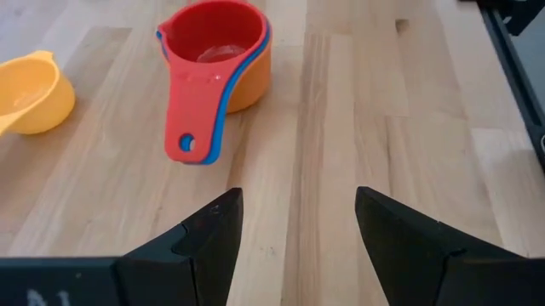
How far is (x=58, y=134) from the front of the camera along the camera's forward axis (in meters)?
0.231

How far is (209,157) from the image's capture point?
0.169 metres

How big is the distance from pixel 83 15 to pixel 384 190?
371 millimetres

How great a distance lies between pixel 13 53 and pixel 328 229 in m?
0.358

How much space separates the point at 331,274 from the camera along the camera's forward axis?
17.2 centimetres

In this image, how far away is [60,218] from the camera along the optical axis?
19.5cm

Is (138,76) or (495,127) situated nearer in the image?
(495,127)

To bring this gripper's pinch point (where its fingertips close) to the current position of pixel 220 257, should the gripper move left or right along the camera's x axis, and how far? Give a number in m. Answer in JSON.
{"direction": "left", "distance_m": 0.025}

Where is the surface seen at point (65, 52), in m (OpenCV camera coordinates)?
(-0.216, -0.107, 0.283)

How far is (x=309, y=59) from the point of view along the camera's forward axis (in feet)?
0.876

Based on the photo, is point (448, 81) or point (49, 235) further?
point (448, 81)

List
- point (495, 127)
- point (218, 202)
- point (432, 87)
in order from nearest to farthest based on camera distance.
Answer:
point (218, 202) < point (495, 127) < point (432, 87)

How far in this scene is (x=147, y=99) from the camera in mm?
247

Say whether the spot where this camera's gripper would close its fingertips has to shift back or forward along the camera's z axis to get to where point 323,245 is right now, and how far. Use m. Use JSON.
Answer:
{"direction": "forward", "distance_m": 0.071}

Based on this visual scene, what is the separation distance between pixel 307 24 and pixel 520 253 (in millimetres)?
266

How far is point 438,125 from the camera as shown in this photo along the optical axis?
22.5 centimetres

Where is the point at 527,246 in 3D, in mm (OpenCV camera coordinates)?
(164, 59, 177)

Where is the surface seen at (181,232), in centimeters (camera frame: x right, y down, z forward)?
(-2.3, 1.9, 6.9)

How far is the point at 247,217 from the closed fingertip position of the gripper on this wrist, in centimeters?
9.0

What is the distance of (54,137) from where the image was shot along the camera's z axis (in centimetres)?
23.0

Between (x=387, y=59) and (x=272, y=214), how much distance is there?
189 millimetres

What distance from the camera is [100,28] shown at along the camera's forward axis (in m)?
0.301

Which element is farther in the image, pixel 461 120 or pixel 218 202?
pixel 461 120

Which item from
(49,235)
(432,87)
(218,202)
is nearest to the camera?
(218,202)

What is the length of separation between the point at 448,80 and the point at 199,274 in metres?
0.272

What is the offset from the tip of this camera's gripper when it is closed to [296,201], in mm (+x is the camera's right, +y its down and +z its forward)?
(6, 13, 87)

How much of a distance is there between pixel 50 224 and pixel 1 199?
0.049 m
